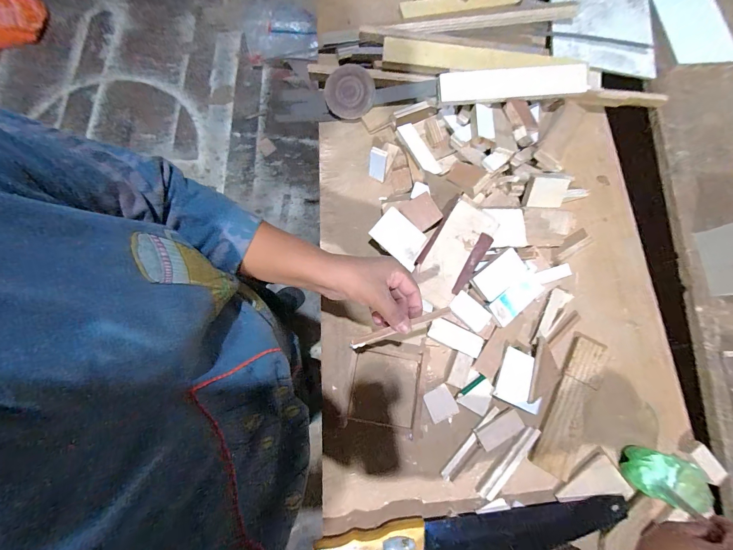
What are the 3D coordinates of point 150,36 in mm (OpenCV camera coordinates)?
(-1076, -1188, 1553)

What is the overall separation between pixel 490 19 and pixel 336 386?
2.229ft

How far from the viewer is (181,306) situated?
0.242 meters

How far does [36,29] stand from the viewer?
1.472 m

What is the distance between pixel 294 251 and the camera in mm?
339

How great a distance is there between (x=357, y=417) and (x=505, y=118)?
53.0 cm

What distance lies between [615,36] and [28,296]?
2.857 feet

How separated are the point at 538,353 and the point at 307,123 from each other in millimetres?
1375

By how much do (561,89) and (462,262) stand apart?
344mm

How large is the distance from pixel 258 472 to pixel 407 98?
57.5 cm

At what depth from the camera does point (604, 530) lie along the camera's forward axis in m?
0.418

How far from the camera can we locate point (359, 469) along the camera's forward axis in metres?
0.435

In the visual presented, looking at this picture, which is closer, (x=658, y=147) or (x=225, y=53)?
(x=658, y=147)

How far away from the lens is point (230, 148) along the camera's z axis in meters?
1.409

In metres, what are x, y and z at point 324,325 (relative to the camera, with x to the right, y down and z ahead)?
(-0.065, 0.079, 0.484)

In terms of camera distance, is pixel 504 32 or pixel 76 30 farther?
pixel 76 30

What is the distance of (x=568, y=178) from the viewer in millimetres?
486

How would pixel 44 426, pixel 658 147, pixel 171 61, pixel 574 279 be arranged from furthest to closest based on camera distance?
1. pixel 171 61
2. pixel 658 147
3. pixel 574 279
4. pixel 44 426

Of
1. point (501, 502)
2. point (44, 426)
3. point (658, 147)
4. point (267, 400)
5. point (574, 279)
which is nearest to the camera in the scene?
point (44, 426)

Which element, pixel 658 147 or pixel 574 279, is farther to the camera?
pixel 658 147

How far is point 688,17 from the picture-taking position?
0.595 metres

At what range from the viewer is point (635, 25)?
0.575m

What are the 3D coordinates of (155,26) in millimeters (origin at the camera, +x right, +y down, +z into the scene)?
(-1053, -1239, 1559)
